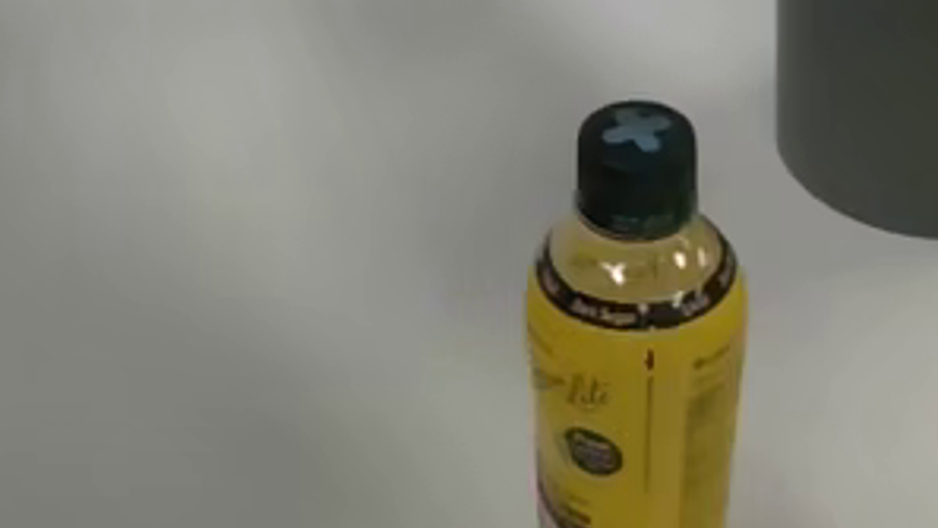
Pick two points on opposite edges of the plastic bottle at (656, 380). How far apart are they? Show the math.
True size: about 5.7 cm
Endpoints: (535, 380), (737, 380)
Size in pixels = 737 - 535 = 202 px
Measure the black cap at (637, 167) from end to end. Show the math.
True size: about 3.4 cm
Endpoints: (637, 102), (637, 238)
Size in pixels = 238 - 102 = 136 px
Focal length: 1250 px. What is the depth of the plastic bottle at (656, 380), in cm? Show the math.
Depth = focal length * true size / size in pixels = 1250 * 5.7 / 202 = 35.3 cm
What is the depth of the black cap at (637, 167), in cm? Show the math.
Depth = focal length * true size / size in pixels = 1250 * 3.4 / 136 = 31.2 cm
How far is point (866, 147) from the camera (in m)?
0.568
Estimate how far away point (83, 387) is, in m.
0.528
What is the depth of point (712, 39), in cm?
71.1
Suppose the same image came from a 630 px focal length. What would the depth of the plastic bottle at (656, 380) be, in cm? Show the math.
Depth = focal length * true size / size in pixels = 630 * 5.7 / 202 = 17.8 cm
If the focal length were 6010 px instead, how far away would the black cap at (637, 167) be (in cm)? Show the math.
Depth = focal length * true size / size in pixels = 6010 * 3.4 / 136 = 150.2 cm
